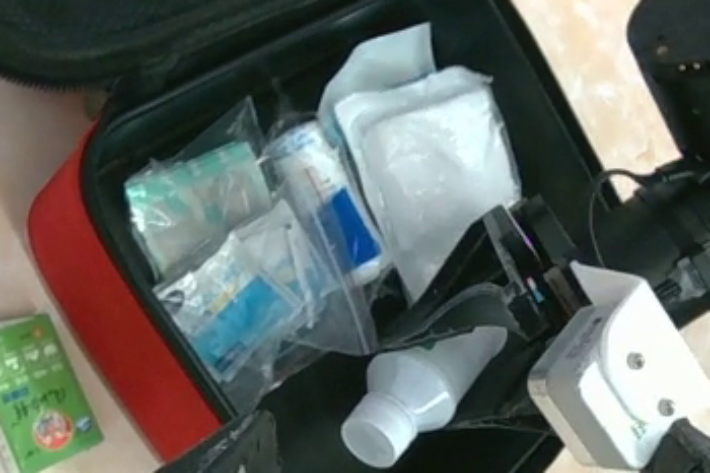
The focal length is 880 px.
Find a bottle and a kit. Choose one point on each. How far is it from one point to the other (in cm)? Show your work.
Bottle: at (414, 402), depth ≈ 39.7 cm
Kit: at (72, 250), depth ≈ 33.1 cm
Difference across the image ≈ 14.1 cm
Depth difference = 39.7 - 33.1 = 6.6 cm
Straight-line distance = √(difference across the image² + depth difference²) = √(14.1² + 6.6²) = 15.6 cm
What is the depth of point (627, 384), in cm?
26.5
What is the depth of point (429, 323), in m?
0.378
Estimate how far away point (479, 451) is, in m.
0.440
